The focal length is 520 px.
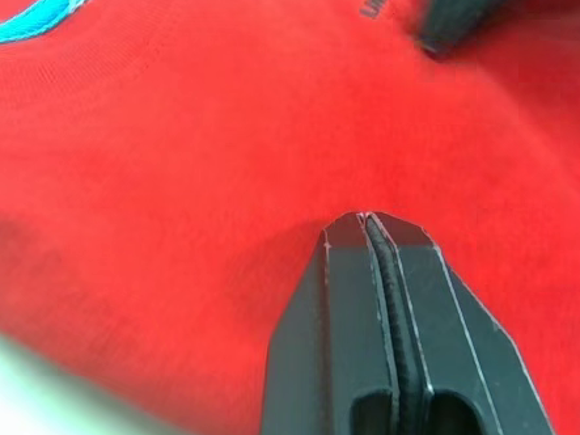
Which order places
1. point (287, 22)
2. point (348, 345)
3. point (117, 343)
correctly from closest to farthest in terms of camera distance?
point (348, 345) → point (117, 343) → point (287, 22)

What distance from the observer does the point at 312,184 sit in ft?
0.352

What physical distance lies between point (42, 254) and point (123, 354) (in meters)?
0.025

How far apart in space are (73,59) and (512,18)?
11.5cm

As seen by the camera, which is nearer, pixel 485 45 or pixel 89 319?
pixel 89 319

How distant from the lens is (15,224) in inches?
3.96

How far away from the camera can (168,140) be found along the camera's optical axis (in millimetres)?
112

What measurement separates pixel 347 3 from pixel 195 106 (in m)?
0.051

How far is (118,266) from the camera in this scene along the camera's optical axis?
3.75 inches

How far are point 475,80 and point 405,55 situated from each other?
0.060ft

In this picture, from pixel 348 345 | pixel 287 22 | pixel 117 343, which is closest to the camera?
pixel 348 345

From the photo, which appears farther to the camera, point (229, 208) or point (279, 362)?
point (229, 208)

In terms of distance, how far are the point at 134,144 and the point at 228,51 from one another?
34 mm

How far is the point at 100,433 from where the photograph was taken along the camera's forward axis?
0.318ft

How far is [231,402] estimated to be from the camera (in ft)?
0.273

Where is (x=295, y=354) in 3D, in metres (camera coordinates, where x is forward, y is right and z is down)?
(0.063, 0.001, 0.016)

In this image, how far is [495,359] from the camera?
0.061 m

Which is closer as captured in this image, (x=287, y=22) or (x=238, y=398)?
(x=238, y=398)

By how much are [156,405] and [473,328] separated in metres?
0.053

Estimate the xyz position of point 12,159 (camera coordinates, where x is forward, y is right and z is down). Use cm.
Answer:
(11.1, -5.9, -1.2)

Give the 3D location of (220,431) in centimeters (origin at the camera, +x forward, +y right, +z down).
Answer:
(8.3, -1.1, 3.3)

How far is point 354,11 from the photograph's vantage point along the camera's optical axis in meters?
0.133

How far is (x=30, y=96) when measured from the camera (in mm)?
121
